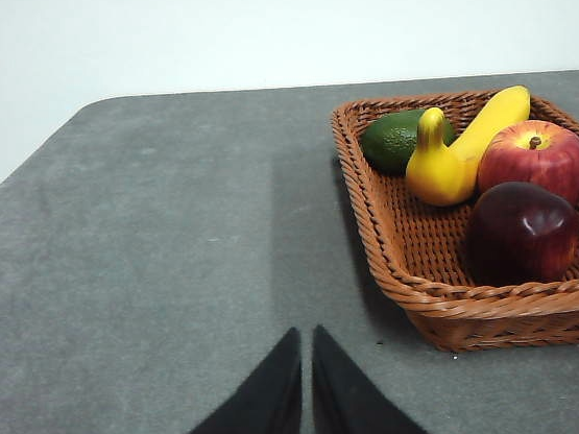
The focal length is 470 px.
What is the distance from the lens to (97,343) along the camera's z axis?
0.291 m

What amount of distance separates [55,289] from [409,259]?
24.7 cm

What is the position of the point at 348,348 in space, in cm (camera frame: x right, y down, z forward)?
(3.5, 7.7, 27.3)

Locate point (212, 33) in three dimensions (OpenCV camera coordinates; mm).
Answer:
(-107, -255, 673)

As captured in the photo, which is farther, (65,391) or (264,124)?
(264,124)

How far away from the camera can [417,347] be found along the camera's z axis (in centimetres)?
27.0

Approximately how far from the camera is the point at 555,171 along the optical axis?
30.1cm

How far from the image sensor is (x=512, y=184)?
0.923 ft

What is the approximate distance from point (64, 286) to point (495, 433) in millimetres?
288

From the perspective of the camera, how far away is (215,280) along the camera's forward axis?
336 millimetres

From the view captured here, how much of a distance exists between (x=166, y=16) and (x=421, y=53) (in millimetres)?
365

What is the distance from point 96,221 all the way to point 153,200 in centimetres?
5.2

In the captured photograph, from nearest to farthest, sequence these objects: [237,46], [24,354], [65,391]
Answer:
[65,391] → [24,354] → [237,46]

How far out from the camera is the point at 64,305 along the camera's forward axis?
1.062 ft

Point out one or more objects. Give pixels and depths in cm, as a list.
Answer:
- yellow gourd [437, 167]: 32.1 cm
- avocado [392, 140]: 40.7 cm
- banana [496, 118]: 38.9 cm
- red apple [533, 158]: 30.7 cm
- plum [523, 232]: 25.5 cm

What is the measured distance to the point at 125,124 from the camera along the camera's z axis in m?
0.624

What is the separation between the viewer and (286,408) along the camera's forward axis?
90 mm

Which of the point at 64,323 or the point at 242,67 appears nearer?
the point at 64,323
